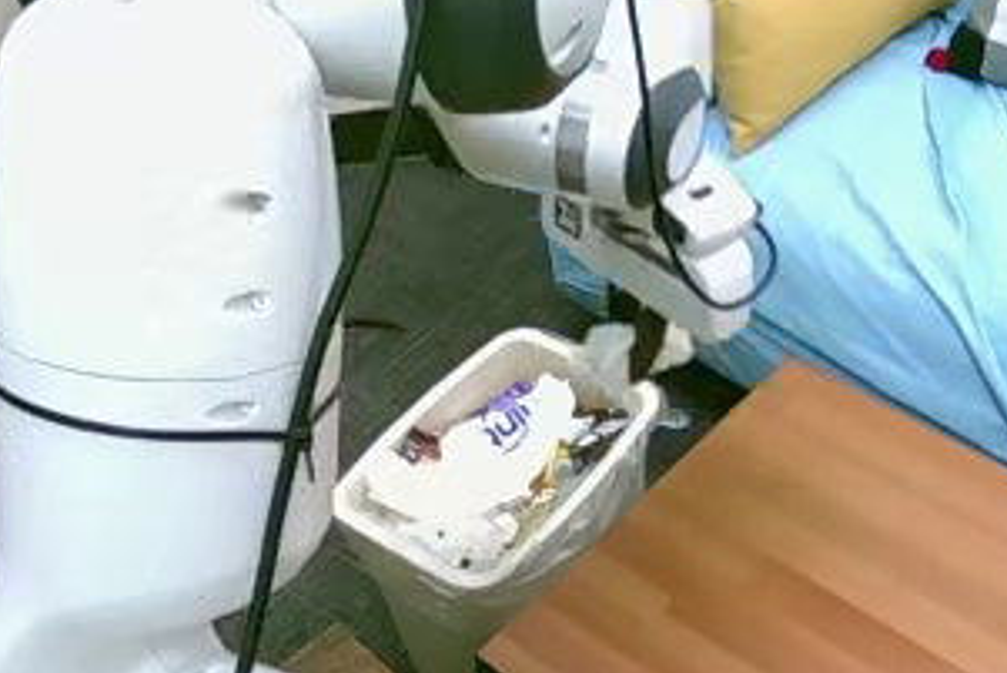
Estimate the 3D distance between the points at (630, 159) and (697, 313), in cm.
18.4
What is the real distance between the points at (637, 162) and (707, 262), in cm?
13.6
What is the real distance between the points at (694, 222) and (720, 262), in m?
0.038
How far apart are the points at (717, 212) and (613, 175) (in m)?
0.126
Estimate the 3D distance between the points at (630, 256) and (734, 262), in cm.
9.6
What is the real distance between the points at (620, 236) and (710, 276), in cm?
10.4
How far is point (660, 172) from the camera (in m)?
0.813
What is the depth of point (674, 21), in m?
0.833
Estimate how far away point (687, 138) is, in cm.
82.5
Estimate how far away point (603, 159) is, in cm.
80.5
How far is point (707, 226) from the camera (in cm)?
90.7
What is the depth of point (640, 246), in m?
0.980
